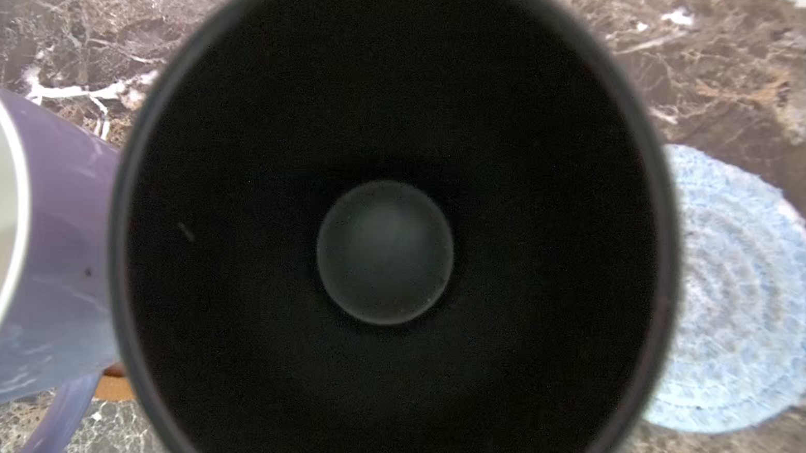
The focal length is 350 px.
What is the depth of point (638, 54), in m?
0.161
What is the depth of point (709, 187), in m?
0.145
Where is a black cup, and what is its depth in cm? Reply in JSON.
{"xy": [390, 243], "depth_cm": 14.3}
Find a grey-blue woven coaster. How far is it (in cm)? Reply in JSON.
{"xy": [744, 297], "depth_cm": 13.9}
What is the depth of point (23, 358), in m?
0.086
